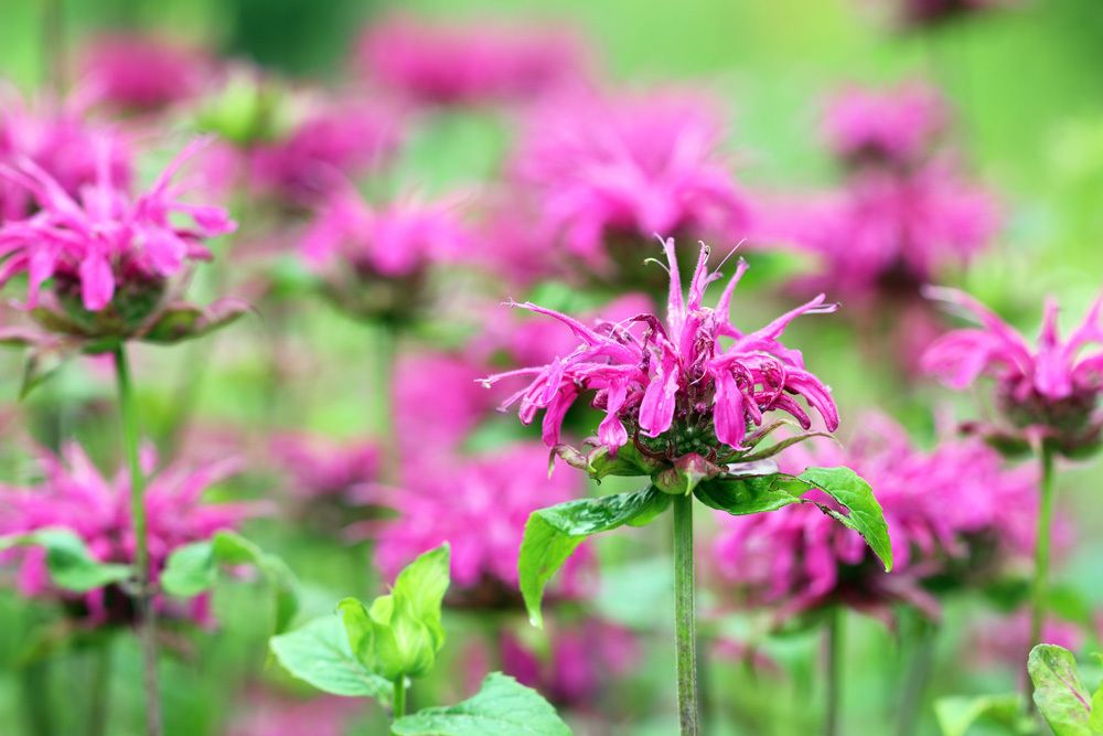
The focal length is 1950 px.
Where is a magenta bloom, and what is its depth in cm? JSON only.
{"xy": [675, 375], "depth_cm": 34.4}
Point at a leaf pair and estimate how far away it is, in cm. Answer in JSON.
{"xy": [716, 494], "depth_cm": 34.4}
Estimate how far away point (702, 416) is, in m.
0.346
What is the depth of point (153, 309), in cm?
41.4
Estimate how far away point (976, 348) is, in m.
0.421
